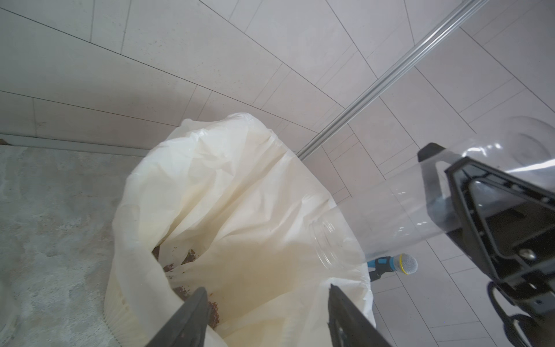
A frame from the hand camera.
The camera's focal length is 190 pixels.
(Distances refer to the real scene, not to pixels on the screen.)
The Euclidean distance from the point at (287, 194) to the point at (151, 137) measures 39.9cm.
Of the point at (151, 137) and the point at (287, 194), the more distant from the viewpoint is the point at (151, 137).
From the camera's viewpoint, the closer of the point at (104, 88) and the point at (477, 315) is the point at (104, 88).
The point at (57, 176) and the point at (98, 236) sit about 12.3cm from each other.
